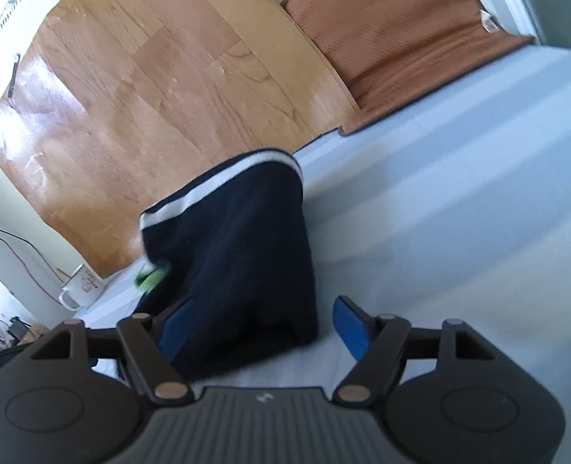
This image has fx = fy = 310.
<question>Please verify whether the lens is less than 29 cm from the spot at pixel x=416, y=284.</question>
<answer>yes</answer>
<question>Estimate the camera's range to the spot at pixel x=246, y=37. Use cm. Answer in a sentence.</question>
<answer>In camera coordinates, the spot at pixel x=246, y=37 has a depth of 40.8 cm.</answer>
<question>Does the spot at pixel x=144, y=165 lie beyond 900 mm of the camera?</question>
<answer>no</answer>
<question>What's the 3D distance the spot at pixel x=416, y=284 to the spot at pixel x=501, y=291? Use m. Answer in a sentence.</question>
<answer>In the real scene, the spot at pixel x=416, y=284 and the spot at pixel x=501, y=291 are separated by 0.047 m, point to point.</answer>
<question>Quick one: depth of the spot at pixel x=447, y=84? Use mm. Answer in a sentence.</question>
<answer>The spot at pixel x=447, y=84 sits 314 mm from the camera.</answer>
